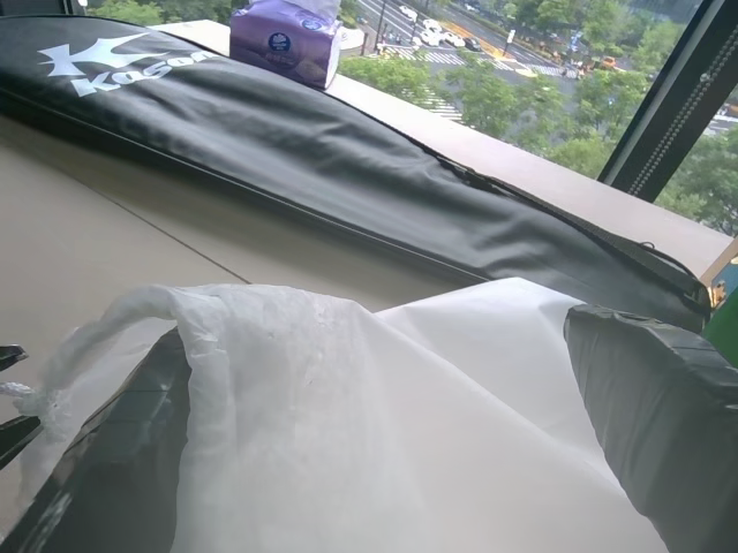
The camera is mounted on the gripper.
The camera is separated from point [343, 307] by 125 mm.
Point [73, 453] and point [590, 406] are 89 mm apart.
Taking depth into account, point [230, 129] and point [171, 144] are 44 mm apart.
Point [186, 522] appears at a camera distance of 66 mm.
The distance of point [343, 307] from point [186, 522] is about 68 mm.
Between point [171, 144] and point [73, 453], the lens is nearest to point [73, 453].
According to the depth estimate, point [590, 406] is 89 mm from the camera.
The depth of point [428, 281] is 245 mm.
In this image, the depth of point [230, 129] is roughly 301 mm.
